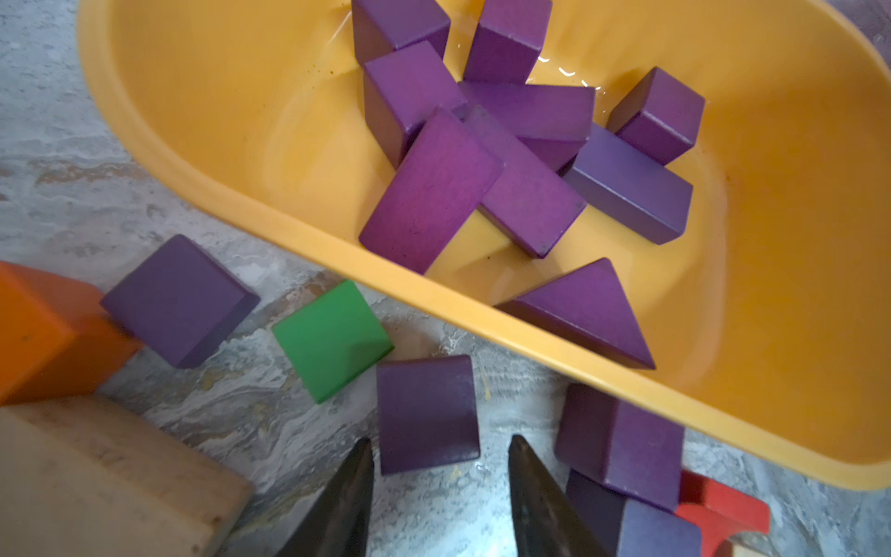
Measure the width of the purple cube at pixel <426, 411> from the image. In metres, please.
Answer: 0.030 m
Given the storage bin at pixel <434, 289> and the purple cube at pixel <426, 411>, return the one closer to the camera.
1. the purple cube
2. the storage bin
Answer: 2.
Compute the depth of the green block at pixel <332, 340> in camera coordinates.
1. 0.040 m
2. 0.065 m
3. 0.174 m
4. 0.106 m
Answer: 4.
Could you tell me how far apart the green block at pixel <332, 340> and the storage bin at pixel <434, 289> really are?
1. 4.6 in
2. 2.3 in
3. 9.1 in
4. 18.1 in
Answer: 2.
